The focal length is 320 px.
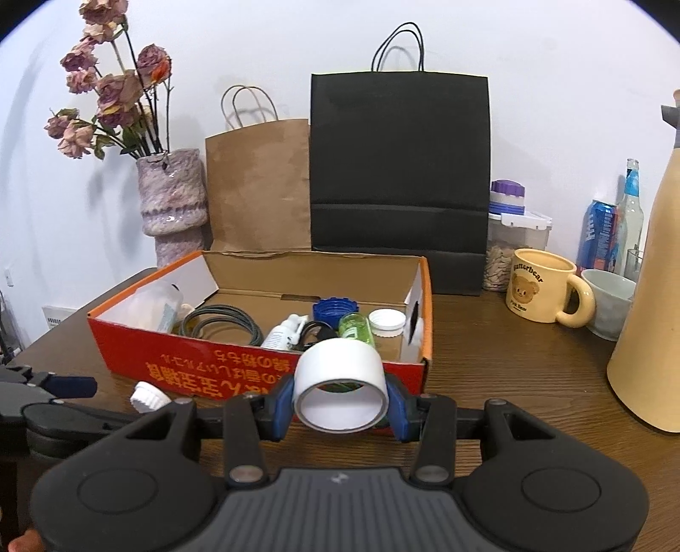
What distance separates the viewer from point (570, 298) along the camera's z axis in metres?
0.351

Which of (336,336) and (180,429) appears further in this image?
(336,336)

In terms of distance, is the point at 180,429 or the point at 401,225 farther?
the point at 401,225

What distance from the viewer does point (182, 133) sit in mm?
513

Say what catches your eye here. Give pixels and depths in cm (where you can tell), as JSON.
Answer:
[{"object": "bowl", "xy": [612, 302], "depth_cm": 27.8}, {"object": "tall beige jug", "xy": [655, 297]}, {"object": "black bag", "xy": [400, 178], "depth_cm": 39.9}, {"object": "white tape roll", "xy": [340, 389]}, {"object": "yellow bear mug", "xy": [544, 293], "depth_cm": 34.2}]

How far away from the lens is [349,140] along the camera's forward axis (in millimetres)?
389

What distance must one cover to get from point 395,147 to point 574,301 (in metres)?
0.326

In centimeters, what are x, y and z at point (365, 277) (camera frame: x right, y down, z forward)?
(3.1, -3.7, 40.5)

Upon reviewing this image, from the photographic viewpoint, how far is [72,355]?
0.304 meters

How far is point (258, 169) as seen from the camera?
469mm

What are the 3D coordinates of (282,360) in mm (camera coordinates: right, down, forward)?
(-38, 35, 201)

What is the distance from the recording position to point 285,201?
478 millimetres

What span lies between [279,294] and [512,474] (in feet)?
1.366

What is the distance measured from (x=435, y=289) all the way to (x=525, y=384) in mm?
220

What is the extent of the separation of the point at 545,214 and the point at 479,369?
389mm

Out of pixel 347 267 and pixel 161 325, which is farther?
pixel 347 267

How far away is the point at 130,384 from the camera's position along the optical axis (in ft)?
0.861

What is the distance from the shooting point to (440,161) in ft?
1.238
